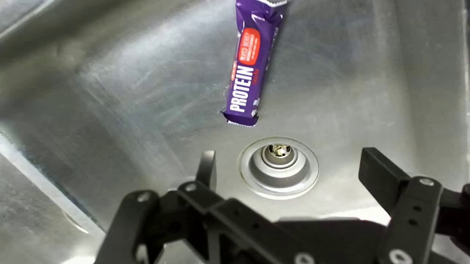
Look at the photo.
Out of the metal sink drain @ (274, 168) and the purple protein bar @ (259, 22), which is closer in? The purple protein bar
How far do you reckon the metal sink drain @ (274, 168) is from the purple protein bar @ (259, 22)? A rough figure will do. 23 cm
